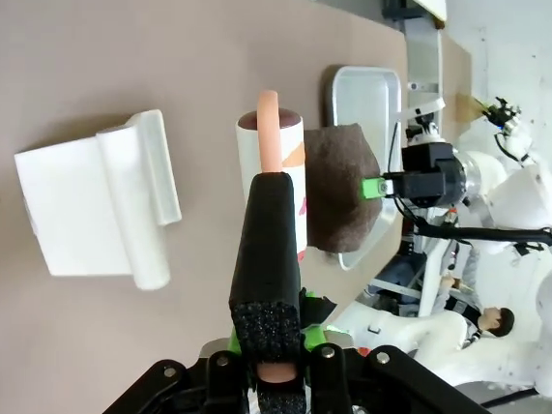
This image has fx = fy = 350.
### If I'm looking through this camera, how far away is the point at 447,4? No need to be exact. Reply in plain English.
Approximately 3144 millimetres.

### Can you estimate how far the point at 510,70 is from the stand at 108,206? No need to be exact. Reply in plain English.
About 4015 millimetres apart.

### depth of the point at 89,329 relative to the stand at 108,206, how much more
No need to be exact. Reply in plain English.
It's 60 millimetres deeper.

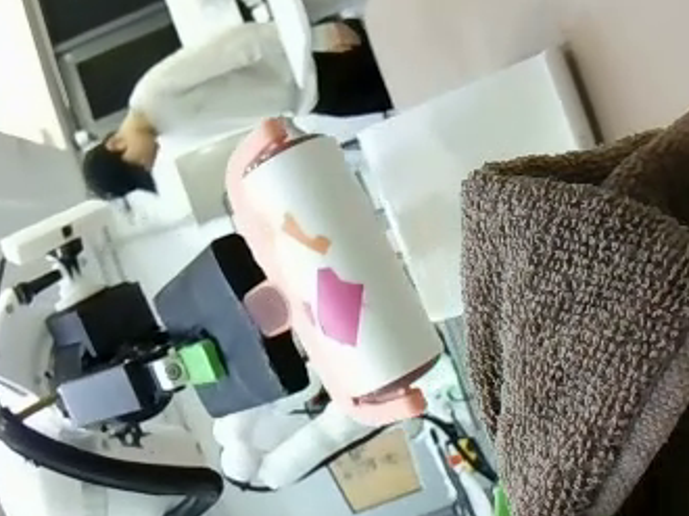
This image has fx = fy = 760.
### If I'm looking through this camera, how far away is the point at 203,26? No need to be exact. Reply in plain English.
Approximately 4790 millimetres.

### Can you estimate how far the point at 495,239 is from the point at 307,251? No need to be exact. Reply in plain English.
About 157 millimetres apart.

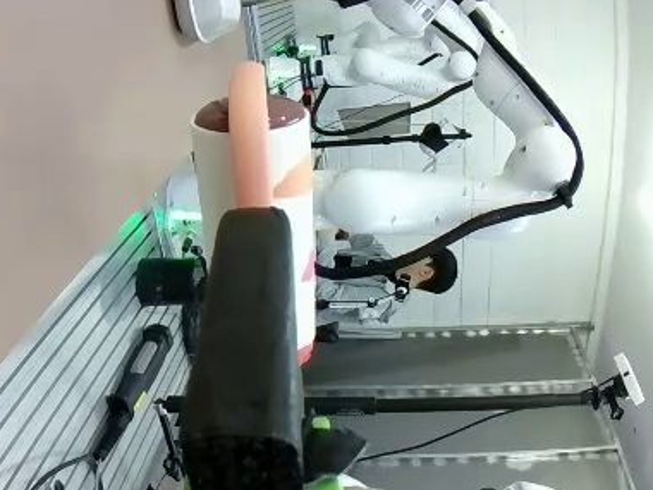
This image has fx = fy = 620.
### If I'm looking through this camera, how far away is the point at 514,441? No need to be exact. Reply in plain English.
Approximately 3573 millimetres.

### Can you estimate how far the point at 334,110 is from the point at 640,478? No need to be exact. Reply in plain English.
About 2720 millimetres apart.

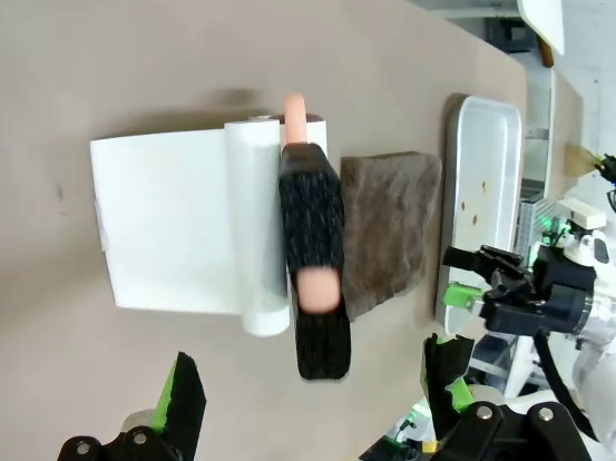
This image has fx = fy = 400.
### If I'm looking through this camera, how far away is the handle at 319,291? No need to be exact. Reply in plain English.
Approximately 137 millimetres.

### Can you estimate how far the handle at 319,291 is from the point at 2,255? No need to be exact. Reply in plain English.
About 176 millimetres apart.

